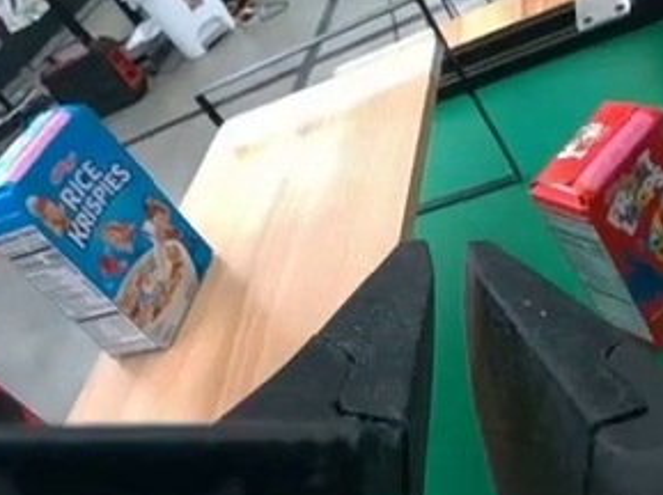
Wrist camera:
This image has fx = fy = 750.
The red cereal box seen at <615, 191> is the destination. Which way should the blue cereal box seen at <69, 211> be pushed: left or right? Right.
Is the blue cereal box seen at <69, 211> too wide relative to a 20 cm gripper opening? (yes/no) No.
